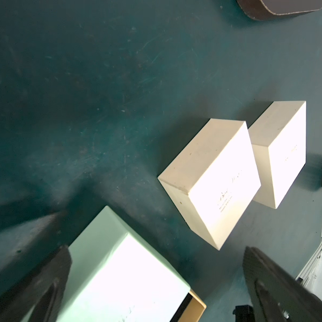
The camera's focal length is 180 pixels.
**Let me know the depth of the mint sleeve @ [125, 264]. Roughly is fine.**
Around 10 centimetres

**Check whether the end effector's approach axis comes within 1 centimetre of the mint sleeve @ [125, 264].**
No

